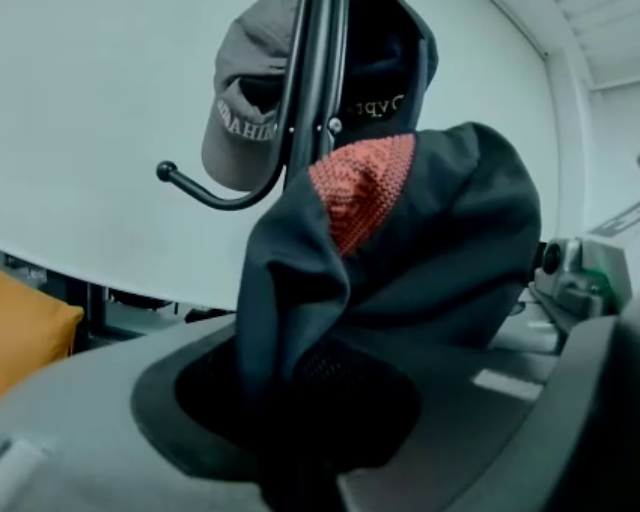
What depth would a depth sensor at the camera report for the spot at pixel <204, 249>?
49.4 cm

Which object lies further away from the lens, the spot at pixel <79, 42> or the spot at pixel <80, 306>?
The spot at pixel <80, 306>

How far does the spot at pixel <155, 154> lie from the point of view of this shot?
39.5 cm

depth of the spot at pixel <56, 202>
31.9 cm

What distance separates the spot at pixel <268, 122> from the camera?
18.3 cm

